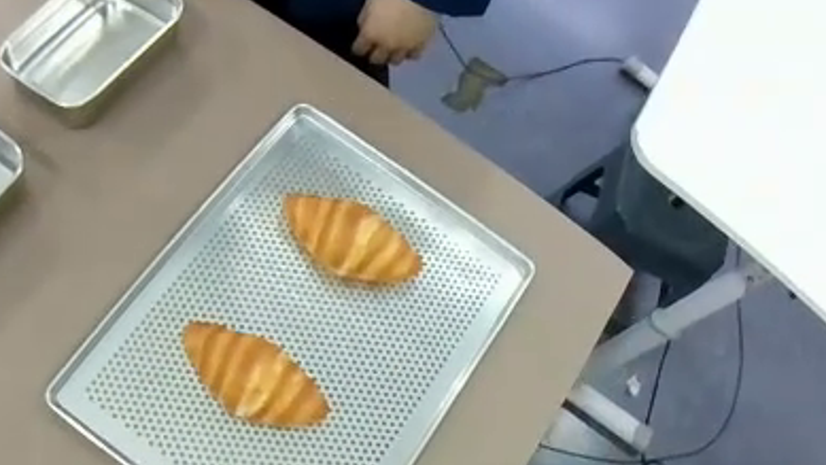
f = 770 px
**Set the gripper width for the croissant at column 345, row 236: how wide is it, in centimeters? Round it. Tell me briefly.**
About 7 cm.

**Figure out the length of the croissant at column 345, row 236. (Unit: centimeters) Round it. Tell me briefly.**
I'd guess 14 cm.

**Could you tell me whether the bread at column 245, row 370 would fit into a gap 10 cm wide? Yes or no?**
Yes.

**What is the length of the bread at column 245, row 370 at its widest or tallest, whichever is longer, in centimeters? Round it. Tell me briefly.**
About 13 cm, I think.

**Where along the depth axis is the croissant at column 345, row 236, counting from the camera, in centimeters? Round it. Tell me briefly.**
71 cm from the camera.

